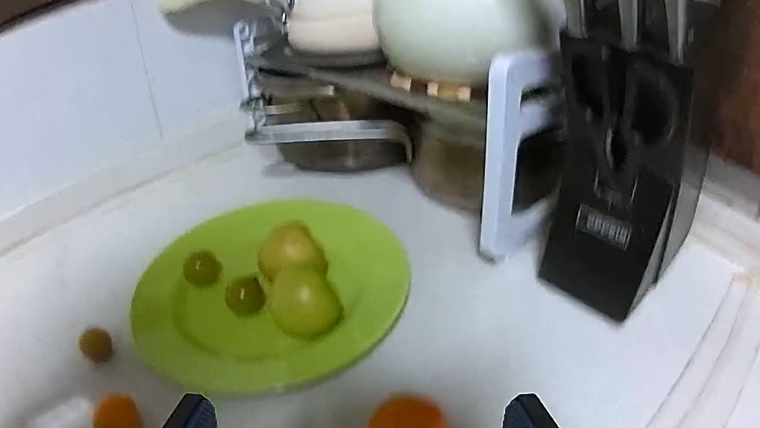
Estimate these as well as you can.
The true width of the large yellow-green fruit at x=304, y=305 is 46mm.
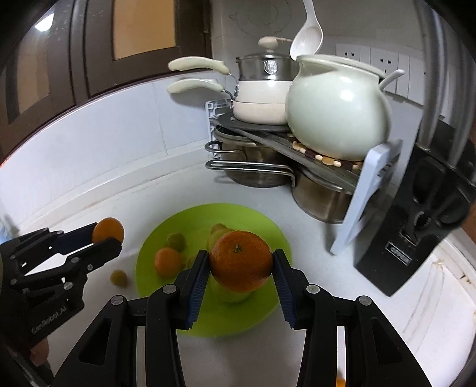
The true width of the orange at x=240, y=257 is 38mm.
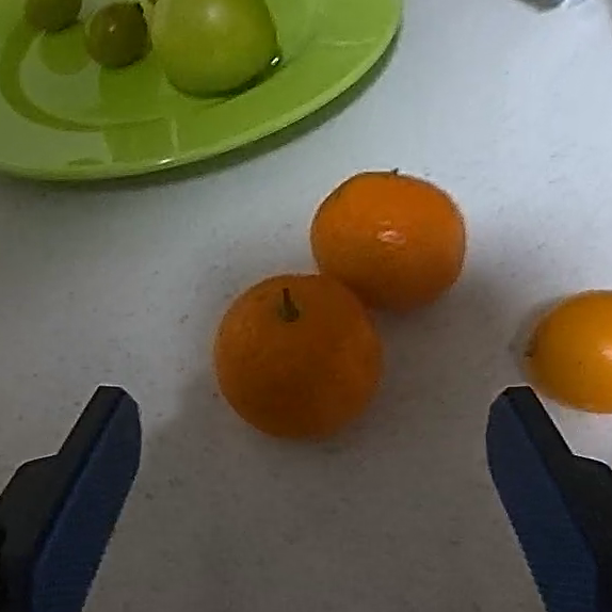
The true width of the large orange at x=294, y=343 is 39mm.
